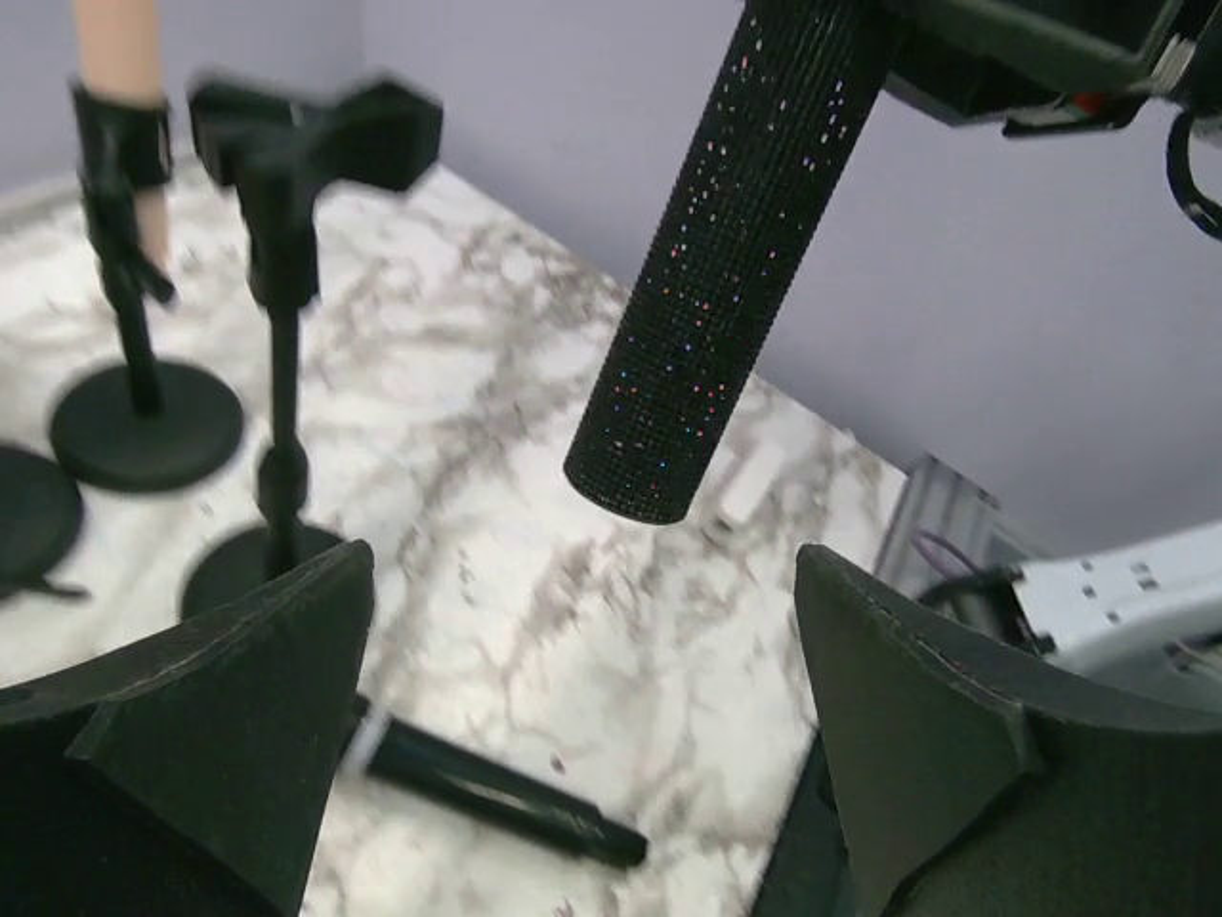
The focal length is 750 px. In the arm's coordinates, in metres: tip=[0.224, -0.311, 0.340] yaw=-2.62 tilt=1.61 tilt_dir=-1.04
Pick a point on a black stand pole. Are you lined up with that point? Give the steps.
Black stand pole: pixel (146, 425)
Where the gripper would land if lowered straight down: (392, 912)
Error right in the image ≈ -0.210 m
Error up in the image ≈ 0.257 m
Image right, in the arm's axes = (cos(yaw), sin(yaw)) = (cos(-2.62), sin(-2.62)) = (-0.867, -0.498)
Image up, in the arm's axes = (-sin(yaw), cos(yaw)) = (0.498, -0.867)
Move = error right × image right + error up × image up = -0.210 × (-0.867, -0.498) + 0.257 × (0.498, -0.867) = (0.310, -0.118) m
Target = tip + move = (0.224, -0.311) + (0.310, -0.118) = (0.534, -0.429) m
Length of the move = √(0.310² + (-0.118)²) = 0.332 m
Lined up (within 0.02 m)? 0.332 ≥ 0.02, so no
